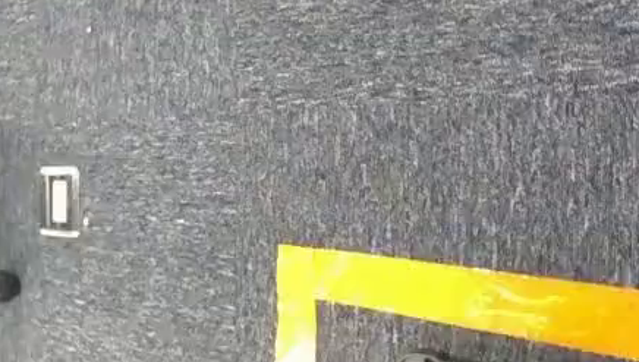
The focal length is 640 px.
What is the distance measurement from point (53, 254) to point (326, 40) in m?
0.587

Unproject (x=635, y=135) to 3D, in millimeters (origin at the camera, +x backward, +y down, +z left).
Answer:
(-519, -36, -246)

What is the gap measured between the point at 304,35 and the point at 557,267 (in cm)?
35.2

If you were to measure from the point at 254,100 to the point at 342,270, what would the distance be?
0.741ft

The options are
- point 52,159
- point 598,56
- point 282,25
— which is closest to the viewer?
point 598,56

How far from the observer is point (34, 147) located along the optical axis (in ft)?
3.313

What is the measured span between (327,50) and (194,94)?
20.7cm

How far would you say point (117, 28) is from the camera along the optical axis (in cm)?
89.0

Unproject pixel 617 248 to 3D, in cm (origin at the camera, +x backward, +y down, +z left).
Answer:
(-52.4, 5.3, -23.4)

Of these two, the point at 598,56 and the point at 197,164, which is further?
the point at 197,164

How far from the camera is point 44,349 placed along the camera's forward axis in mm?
1002

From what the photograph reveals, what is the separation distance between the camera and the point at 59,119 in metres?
0.972

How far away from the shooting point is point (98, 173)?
91.7 centimetres

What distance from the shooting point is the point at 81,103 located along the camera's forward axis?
3.085 ft

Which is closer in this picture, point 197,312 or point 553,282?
point 553,282

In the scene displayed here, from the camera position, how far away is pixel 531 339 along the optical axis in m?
0.563

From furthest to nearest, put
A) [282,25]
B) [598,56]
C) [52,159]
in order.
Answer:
1. [52,159]
2. [282,25]
3. [598,56]

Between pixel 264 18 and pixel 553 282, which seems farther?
pixel 264 18

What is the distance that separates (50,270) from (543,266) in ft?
2.497

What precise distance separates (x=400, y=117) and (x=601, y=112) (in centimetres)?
18.0

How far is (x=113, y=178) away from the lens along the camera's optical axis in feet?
2.942

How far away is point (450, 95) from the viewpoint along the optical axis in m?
0.606

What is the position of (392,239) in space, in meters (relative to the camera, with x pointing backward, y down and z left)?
(-0.642, 0.058, -0.071)
